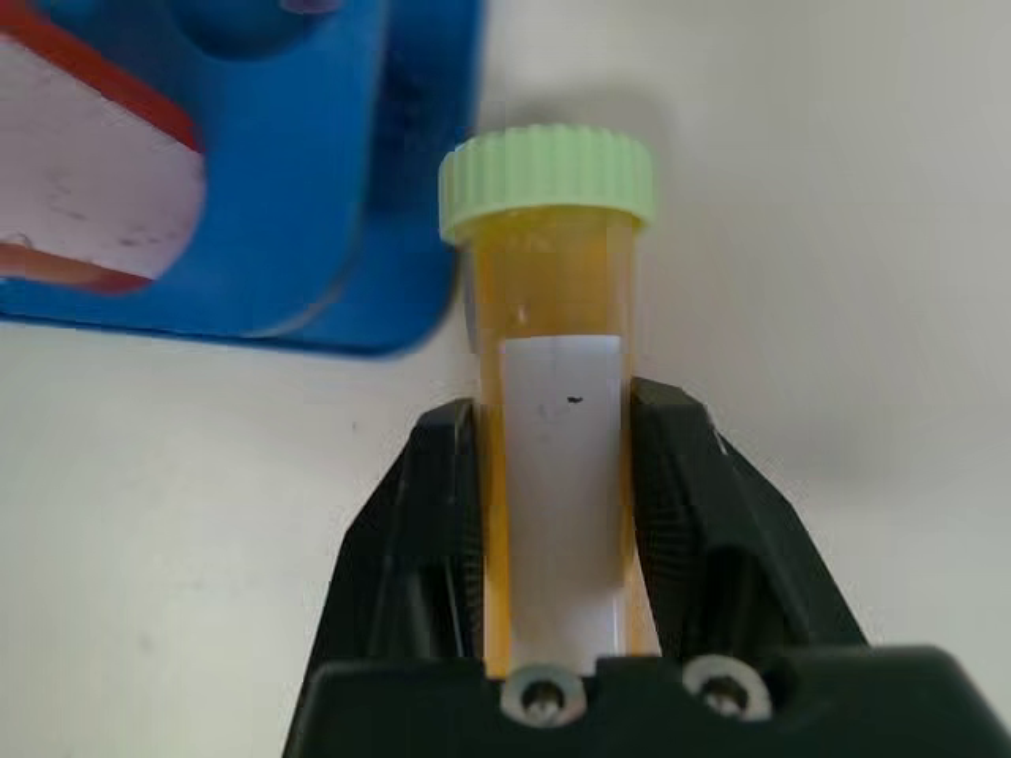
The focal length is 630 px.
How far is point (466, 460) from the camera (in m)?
0.086
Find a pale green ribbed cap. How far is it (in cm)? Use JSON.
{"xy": [559, 165], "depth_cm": 8.3}
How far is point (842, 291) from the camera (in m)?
0.102
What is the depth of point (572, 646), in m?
0.090
